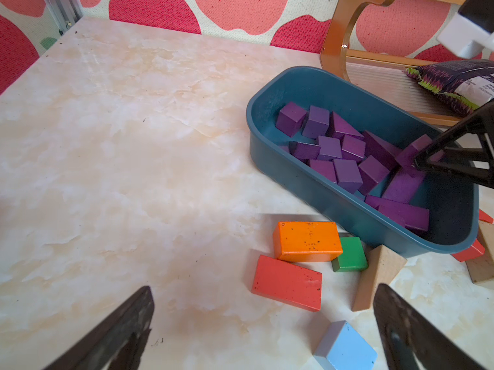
[request] Sideways, where's the orange block at pixel x=307, y=240 compared to the fingertips? Roughly is fine. Say it as you would aloud.
[reply] forty-three millimetres right
[request] Does the ray from the fingers go within 30 millimetres of the storage bin at pixel x=307, y=190?
[reply] no
[request] State the distance between the gripper fingertips and the red block at pixel x=287, y=282. Roughly is fine. Say it as you would aloud.
[reply] one hundred seven millimetres
[request] How far should the fingers shift up or down, in the wrist frame, to be in line with the light-blue block at pixel x=344, y=348? Roughly is fine. Say it as you would aloud.
[reply] ninety-four millimetres down
[request] The green block at pixel x=351, y=253 is on the left or the right of the end effector?
[reply] right
